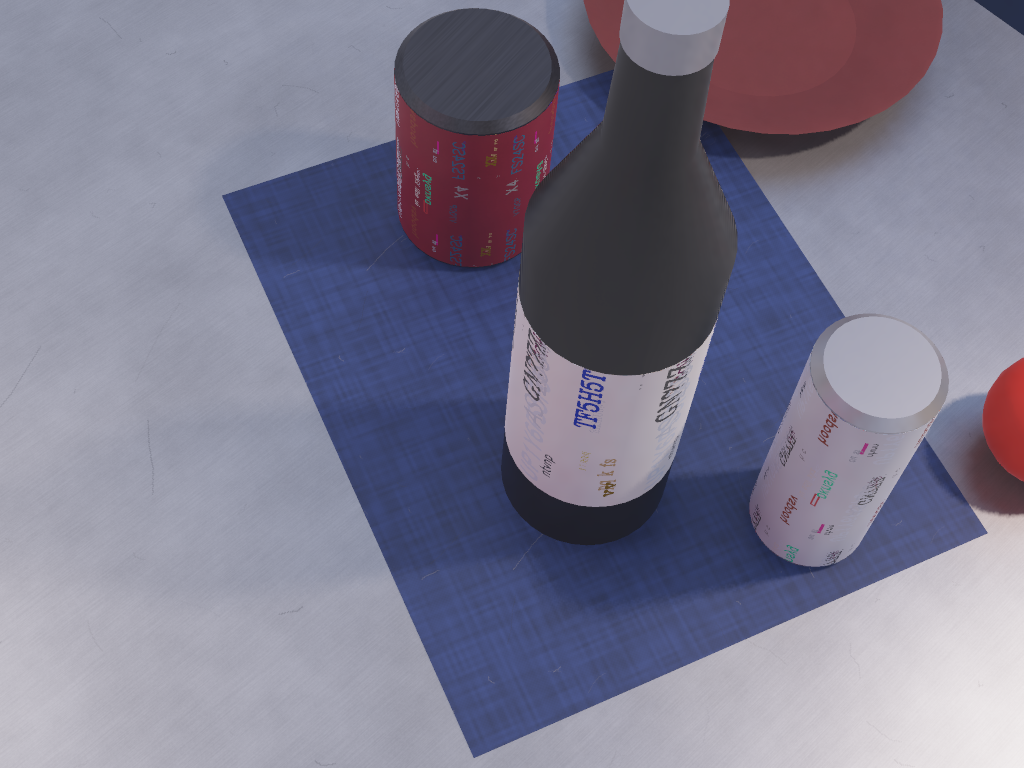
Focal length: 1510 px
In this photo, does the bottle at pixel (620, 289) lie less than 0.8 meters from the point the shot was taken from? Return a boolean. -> true
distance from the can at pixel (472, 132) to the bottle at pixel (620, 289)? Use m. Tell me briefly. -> Going straight from the can at pixel (472, 132) to the bottle at pixel (620, 289) covers 0.174 meters.
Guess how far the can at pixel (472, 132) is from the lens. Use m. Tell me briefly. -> The can at pixel (472, 132) has a depth from the camera of 0.654 meters.
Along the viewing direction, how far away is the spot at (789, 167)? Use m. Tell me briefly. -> The spot at (789, 167) appears at a camera distance of 0.789 meters.
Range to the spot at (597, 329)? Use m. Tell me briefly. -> The distance from the camera to the spot at (597, 329) is 0.522 meters.
